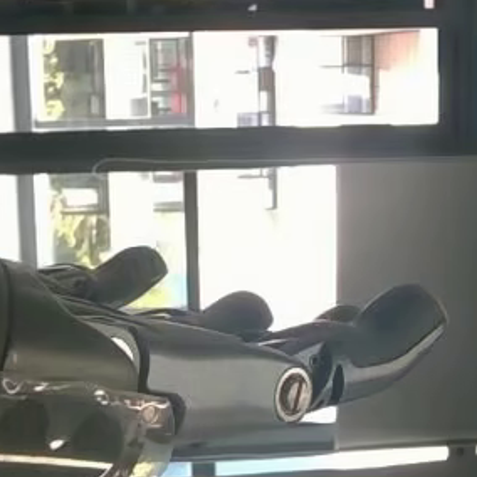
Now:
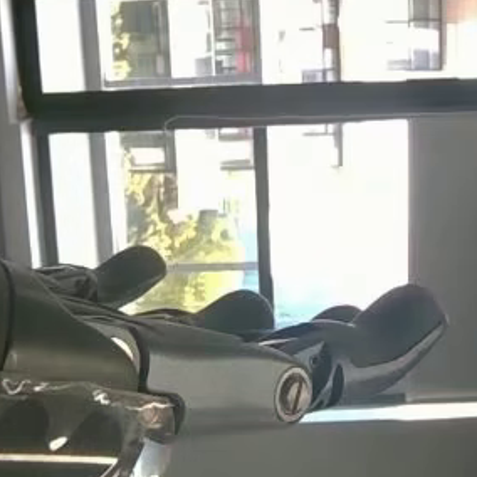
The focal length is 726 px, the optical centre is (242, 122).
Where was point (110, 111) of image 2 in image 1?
[39, 153]
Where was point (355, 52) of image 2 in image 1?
[289, 96]
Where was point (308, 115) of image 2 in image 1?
[241, 159]
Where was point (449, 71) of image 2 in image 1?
[381, 116]
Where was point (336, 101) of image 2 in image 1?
[270, 146]
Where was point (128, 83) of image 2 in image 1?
[60, 124]
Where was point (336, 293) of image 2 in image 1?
hidden
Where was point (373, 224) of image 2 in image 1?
[304, 268]
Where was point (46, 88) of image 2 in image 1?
out of view
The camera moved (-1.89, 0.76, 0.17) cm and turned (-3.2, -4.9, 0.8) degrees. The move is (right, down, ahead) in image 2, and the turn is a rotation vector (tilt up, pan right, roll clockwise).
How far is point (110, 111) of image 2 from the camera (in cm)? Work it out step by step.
In image 1: (39, 153)
Lens distortion: small
Corrected for the turn = (39, 153) rotated by (3.2, 4.9, -0.8) degrees = (105, 115)
Shift in x = 105 - 110 = -5 px, too small to triangulate
Depth ≈ 263.7 cm
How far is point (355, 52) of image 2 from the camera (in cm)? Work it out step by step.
In image 1: (289, 96)
Lens distortion: small
Corrected for the turn = (289, 96) rotated by (3.2, 4.9, -0.8) degrees = (351, 54)
Shift in x = 351 - 355 = -4 px, too small to triangulate
Depth ≈ 254.7 cm
